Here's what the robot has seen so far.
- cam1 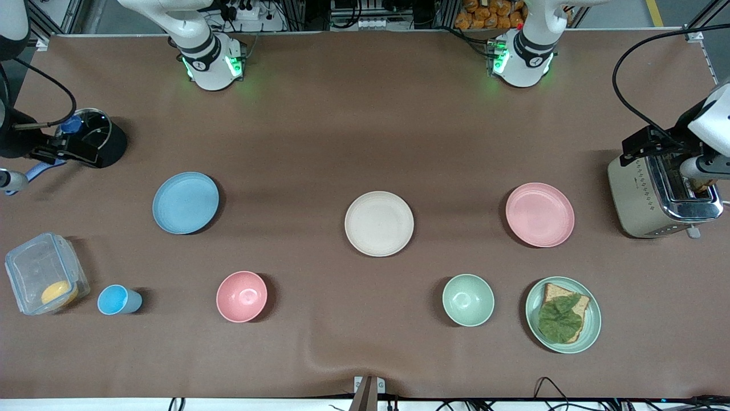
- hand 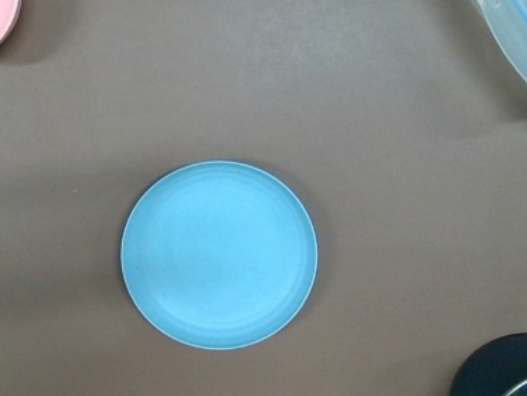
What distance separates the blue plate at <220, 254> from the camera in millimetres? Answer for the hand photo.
about 582 mm

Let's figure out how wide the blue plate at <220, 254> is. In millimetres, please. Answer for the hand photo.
about 207 mm

